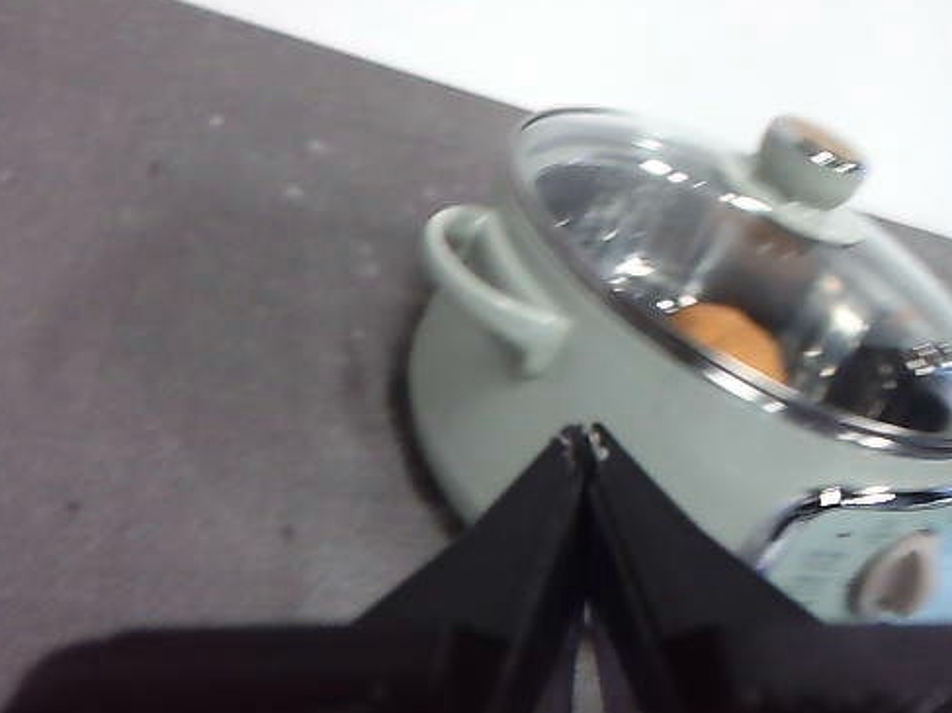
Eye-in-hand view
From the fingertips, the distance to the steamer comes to 15.9 cm.
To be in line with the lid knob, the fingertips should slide 8.8 cm to the right.
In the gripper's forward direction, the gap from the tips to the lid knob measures 22.8 cm.
